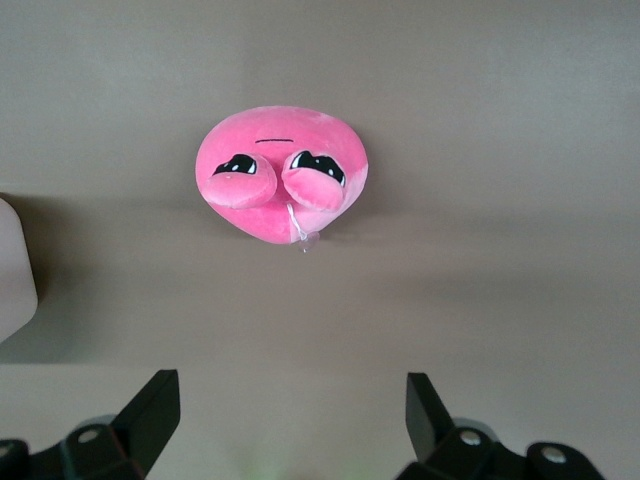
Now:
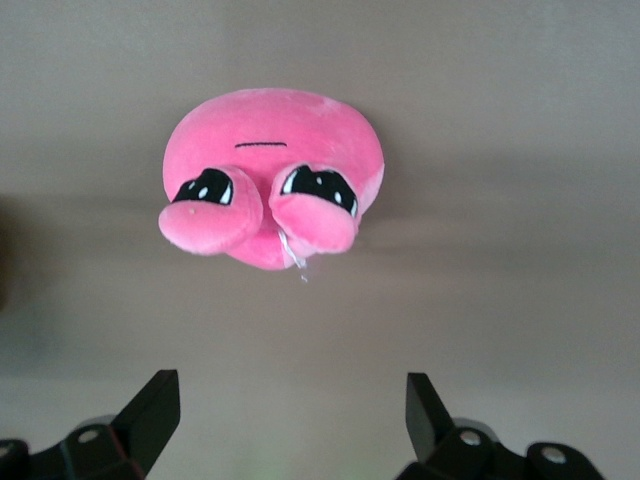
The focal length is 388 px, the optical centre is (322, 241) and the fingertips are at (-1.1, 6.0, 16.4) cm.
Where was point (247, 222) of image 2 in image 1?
[267, 185]
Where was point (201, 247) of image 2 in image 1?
[235, 201]
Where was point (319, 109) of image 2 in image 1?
[317, 119]
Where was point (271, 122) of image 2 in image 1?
[282, 126]
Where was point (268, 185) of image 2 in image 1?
[280, 166]
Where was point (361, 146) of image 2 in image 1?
[349, 146]
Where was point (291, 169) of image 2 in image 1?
[297, 153]
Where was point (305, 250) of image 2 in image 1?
[307, 223]
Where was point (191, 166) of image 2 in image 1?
[222, 157]
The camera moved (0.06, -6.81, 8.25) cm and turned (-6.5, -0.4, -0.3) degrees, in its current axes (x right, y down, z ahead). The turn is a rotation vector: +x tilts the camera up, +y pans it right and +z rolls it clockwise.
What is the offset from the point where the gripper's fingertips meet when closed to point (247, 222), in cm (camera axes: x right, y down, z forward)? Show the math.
In image 1: (267, 185)
Lens distortion: small
With the camera's turn undone = (267, 185) rotated by (6.5, 0.4, 0.3) degrees = (269, 139)
Parallax in y = 139 − 222 = -83 px
Pixels from centre = 139 − 241 = -102 px
Depth = (focal length × move down − pixels from centre × move ahead) ÷ parallax = (388 × (-6.81) − (-102) × 8.25) ÷ (-83) = (-2642.28 − (-841.5)) ÷ (-83) = -1800.78 ÷ (-83) = 21.7 cm
Right of the camera = (x − centre x) × depth ÷ focal length = (247 − 322) × 21.7 ÷ 388 = -4.2 cm
Down from the camera = (y − centre y) × depth ÷ focal length = (222 − 241) × 21.7 ÷ 388 = -1.1 cm
From the fingertips = (right, down, depth) − fingertips = (-4.2, -1.1, 21.7) − (-1.1, 6.0, 16.4) = (-3.1, -7.1, 5.3) cm
Is that point where the fingertips would close? no
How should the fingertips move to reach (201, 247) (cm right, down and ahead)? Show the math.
In image 1: (235, 201)
Lens distortion: small
With the camera's turn undone = (235, 201) rotated by (6.5, 0.4, 0.3) degrees = (237, 155)
Parallax in y = 155 − 247 = -92 px
Pixels from centre = 155 − 241 = -86 px
Depth = (focal length × move down − pixels from centre × move ahead) ÷ parallax = (388 × (-6.81) − (-86) × 8.25) ÷ (-92) = (-2642.28 − (-709.5)) ÷ (-92) = -1932.78 ÷ (-92) = 21.0 cm
Right of the camera = (x − centre x) × depth ÷ focal length = (201 − 322) × 21.0 ÷ 388 = -6.5 cm
Down from the camera = (y − centre y) × depth ÷ focal length = (247 − 241) × 21.0 ÷ 388 = 0.3 cm
From the fingertips = (right, down, depth) − fingertips = (-6.5, 0.3, 21.0) − (-1.1, 6.0, 16.4) = (-5.4, -5.7, 4.6) cm
Is that point where the fingertips would close? no
